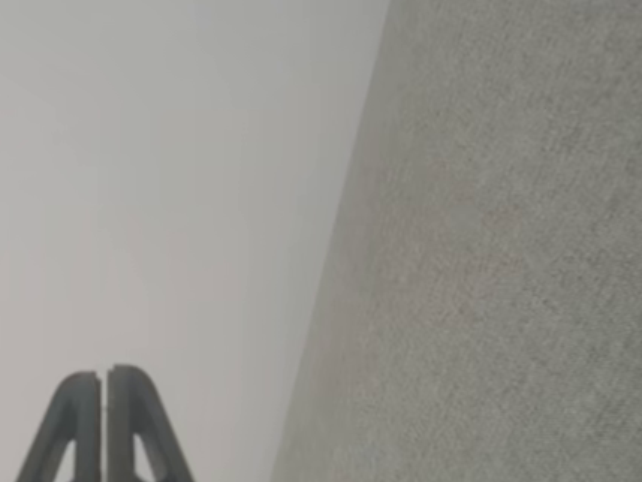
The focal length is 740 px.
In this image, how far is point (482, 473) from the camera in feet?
0.868

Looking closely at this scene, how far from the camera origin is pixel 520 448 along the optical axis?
0.247 m

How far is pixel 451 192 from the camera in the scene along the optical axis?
0.298 m

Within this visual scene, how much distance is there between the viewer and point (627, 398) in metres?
0.207

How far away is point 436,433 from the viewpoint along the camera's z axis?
0.295m

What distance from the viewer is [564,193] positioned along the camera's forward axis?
0.235 metres

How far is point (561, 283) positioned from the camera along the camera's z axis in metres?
0.233
